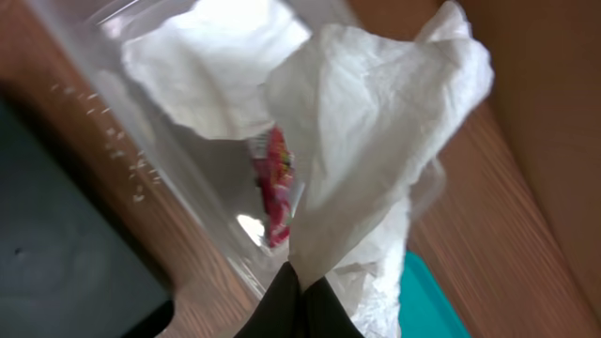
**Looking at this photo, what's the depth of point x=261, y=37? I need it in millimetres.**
Looks like 313 millimetres.

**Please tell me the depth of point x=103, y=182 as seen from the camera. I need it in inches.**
Roughly 11.7 inches from the viewpoint.

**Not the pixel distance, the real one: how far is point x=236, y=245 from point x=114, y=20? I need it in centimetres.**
25.3 centimetres or so.

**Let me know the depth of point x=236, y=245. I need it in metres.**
Close to 0.325 metres.

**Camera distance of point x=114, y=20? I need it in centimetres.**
Looks like 29.1 centimetres.

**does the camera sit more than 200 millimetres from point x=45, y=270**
yes

